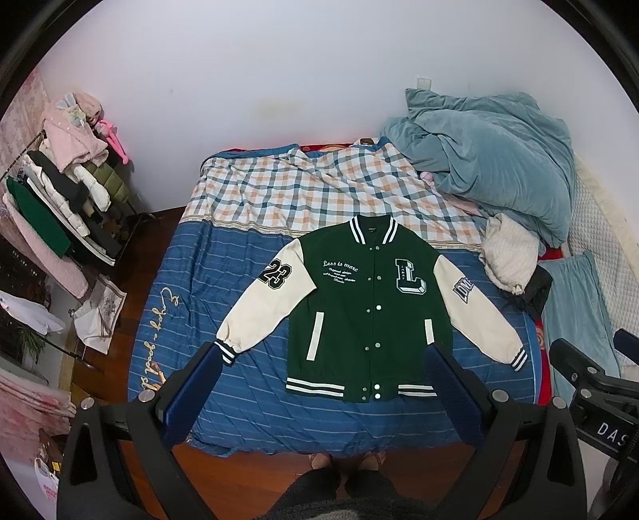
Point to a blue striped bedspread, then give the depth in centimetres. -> [192, 320], 73 cm
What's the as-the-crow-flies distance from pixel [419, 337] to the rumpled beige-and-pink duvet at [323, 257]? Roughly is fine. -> No rumpled beige-and-pink duvet in view
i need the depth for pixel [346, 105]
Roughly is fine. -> 106 cm
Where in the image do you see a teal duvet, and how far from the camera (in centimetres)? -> [487, 152], 66 cm
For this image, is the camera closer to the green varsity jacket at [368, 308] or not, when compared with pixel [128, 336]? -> Yes
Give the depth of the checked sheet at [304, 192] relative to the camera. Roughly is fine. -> 103 cm
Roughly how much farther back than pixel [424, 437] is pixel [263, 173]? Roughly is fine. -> 61 cm
